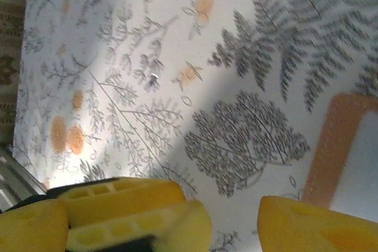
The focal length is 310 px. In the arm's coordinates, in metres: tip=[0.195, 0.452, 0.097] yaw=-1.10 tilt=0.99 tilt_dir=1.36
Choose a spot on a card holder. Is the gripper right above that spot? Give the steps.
Card holder: at (339, 145)
Spot straight below the gripper: (292, 182)
Error right in the image: about 0.021 m
Error up in the image: about 0.017 m
Image right, in the arm's axes = (cos(yaw), sin(yaw)) = (cos(-1.10), sin(-1.10)) = (0.454, -0.891)
Image up, in the arm's axes = (-sin(yaw), cos(yaw)) = (0.891, 0.454)
Move = error right * image right + error up * image up = 0.021 * (0.454, -0.891) + 0.017 * (0.891, 0.454) = (0.025, -0.011) m
Target = tip + move = (0.195, 0.452) + (0.025, -0.011) = (0.220, 0.441) m
Length of the move = sqrt(0.025^2 + (-0.011)^2) = 0.027 m
Lined up (within 0.02 m)? 0.027 >= 0.02, so no
